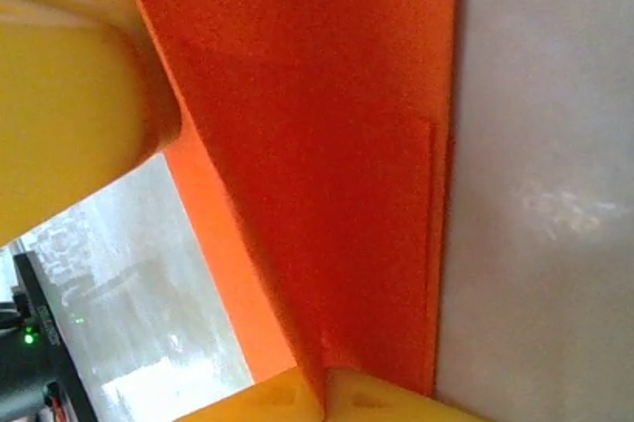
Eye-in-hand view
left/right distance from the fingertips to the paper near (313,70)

left: 0.2 centimeters

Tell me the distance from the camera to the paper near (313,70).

roughly 6.8 centimeters

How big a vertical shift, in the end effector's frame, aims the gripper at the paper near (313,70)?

up: 5.3 centimeters

